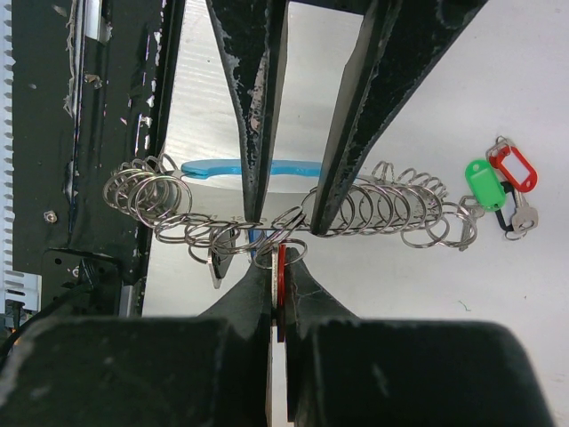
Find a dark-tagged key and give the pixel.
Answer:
(214,258)

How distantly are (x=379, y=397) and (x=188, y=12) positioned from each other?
11.95 inches

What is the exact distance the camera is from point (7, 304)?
0.337 metres

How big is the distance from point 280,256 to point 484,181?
0.248 metres

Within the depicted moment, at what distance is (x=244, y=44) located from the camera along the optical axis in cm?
7.8

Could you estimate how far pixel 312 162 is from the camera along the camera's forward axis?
11.61 inches

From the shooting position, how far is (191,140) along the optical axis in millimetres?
294

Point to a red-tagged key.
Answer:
(282, 268)

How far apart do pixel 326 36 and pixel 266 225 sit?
0.207 m

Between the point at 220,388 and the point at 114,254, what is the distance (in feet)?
1.076

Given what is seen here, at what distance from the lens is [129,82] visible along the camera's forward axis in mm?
279

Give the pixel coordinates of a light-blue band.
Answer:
(294,168)

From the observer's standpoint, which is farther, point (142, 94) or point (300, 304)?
point (142, 94)

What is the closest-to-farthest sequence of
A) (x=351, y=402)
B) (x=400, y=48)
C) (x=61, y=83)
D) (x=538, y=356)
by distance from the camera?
(x=351, y=402), (x=400, y=48), (x=61, y=83), (x=538, y=356)

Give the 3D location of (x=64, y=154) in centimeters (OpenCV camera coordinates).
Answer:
(-18.7, -5.1, 29.2)

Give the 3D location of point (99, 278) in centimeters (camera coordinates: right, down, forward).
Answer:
(-17.3, 6.0, 32.3)

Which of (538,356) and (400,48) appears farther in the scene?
(538,356)

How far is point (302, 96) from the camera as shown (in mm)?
283

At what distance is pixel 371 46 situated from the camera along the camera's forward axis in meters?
0.076

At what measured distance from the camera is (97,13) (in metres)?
0.264
